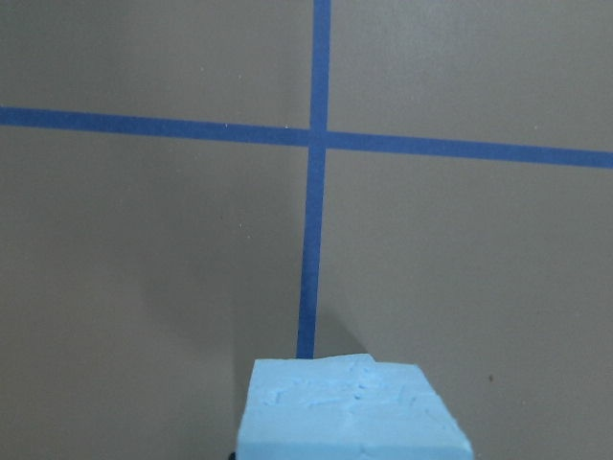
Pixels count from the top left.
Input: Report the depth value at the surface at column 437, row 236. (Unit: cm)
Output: Roughly 25.6 cm.
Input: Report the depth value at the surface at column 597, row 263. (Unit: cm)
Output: Roughly 26.5 cm.
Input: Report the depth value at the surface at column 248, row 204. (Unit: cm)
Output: Roughly 24.5 cm.
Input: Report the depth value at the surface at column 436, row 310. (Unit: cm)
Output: Roughly 25.7 cm.
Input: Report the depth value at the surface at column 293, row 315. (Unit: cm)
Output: Roughly 24.9 cm.
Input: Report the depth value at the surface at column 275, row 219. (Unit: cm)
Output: Roughly 24.7 cm.
